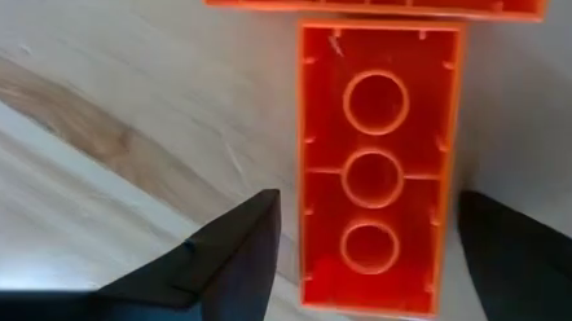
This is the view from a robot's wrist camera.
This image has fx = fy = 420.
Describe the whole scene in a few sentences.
A bright orange-red plastic toy brick lies with its hollow underside facing the camera, between two dark gripper fingers. Part of another brick of similar colour shows at the top edge. The surface beneath is pale with streaks of brown and grey, and light glares at the lower left.
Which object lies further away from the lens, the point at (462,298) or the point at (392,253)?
The point at (462,298)
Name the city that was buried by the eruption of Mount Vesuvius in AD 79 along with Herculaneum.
Pompeii was buried along with Herculaneum.
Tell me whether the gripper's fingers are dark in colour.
Yes, they are dark.
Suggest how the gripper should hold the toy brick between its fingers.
Grip it gently by its long sides.
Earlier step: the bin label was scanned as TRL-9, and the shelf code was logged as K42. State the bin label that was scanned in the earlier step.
The scanned bin label was TRL-9.
